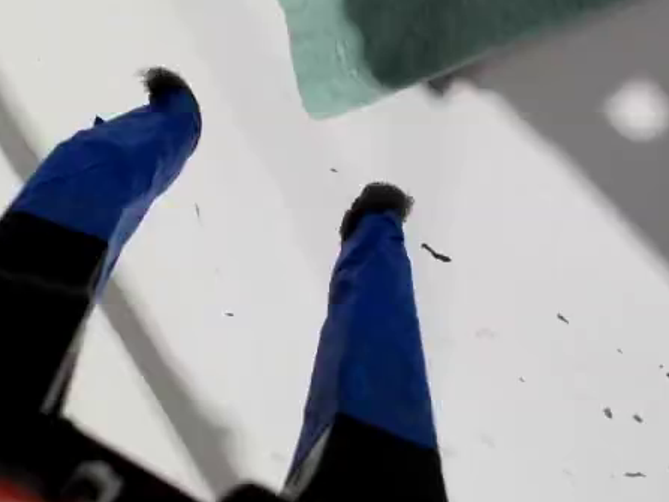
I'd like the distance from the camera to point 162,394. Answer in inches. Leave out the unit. 15.3
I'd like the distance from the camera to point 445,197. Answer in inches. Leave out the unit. 9.0
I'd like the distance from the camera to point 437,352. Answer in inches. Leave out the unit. 10.5
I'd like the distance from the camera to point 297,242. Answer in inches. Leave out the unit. 10.9
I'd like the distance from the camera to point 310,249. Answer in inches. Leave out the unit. 10.8
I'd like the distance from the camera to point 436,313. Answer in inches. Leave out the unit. 10.1
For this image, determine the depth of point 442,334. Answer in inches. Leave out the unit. 10.2
